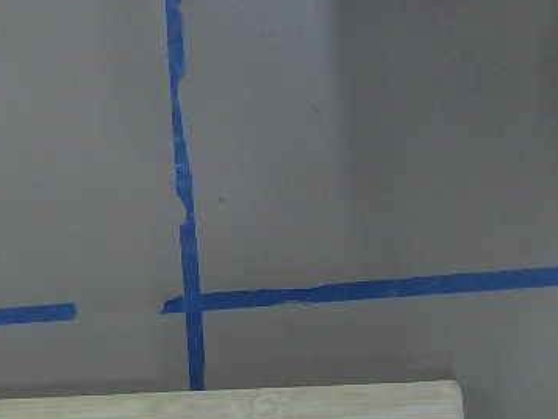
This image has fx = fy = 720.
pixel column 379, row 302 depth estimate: 15.5 inches
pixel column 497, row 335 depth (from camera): 15.0 inches
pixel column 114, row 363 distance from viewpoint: 16.3 inches
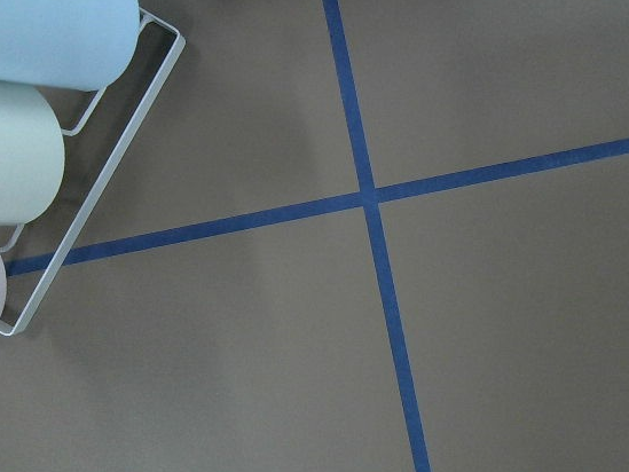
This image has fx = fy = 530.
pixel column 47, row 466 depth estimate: 14.3 inches
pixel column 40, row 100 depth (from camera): 10.3 inches
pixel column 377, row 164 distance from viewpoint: 13.7 inches
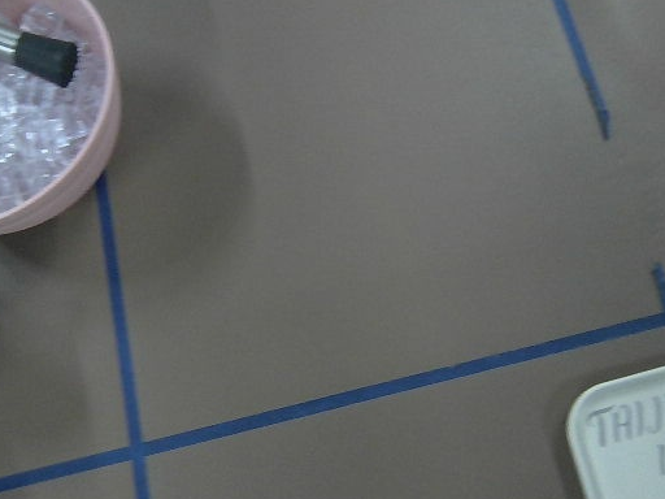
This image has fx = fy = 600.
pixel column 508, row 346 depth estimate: 17.6 inches
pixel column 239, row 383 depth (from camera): 17.4 inches
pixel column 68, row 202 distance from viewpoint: 16.6 inches
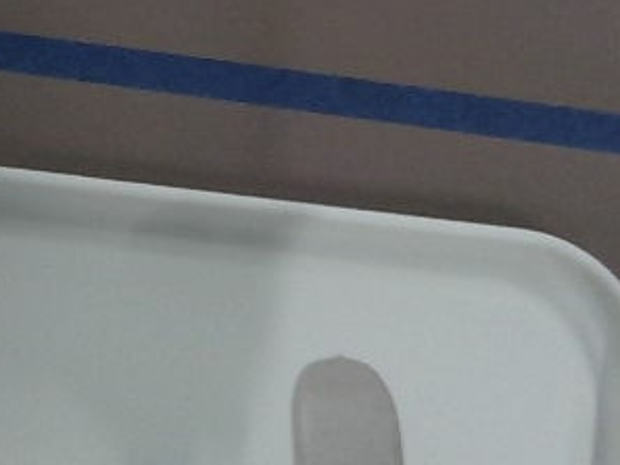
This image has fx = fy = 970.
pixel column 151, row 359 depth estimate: 9.0 inches
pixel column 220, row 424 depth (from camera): 9.0 inches
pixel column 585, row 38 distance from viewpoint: 9.5 inches
